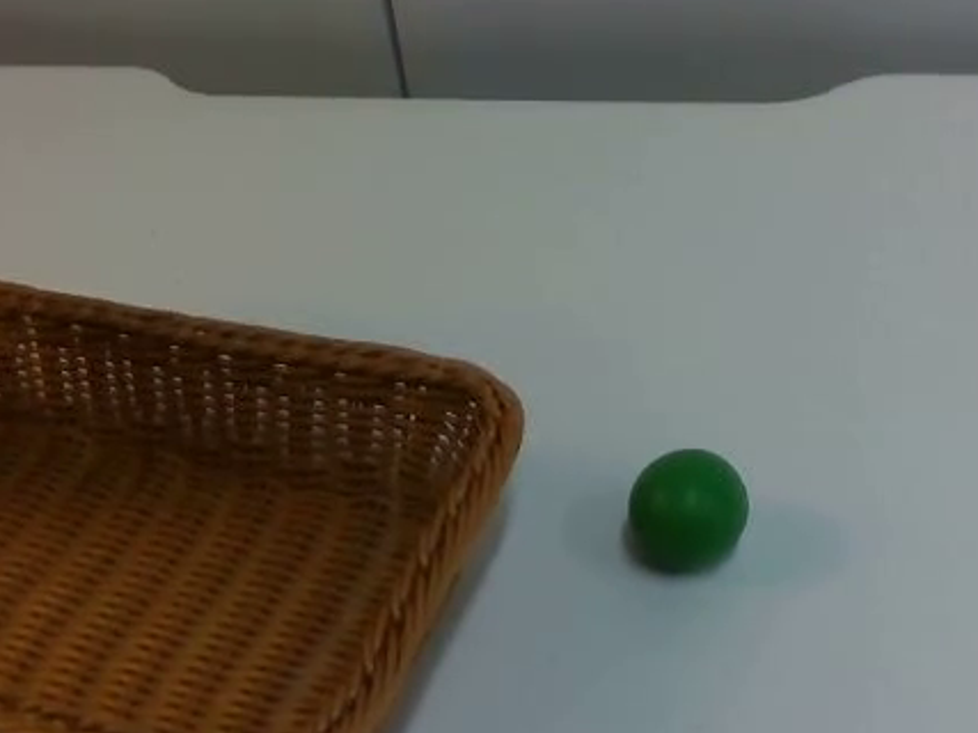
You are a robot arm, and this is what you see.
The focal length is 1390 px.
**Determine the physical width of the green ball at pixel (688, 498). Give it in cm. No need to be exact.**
4 cm

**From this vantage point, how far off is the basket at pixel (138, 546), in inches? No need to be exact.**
22 in

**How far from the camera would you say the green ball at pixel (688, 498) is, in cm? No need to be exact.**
50 cm

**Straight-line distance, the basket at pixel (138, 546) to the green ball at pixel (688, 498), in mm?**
221 mm

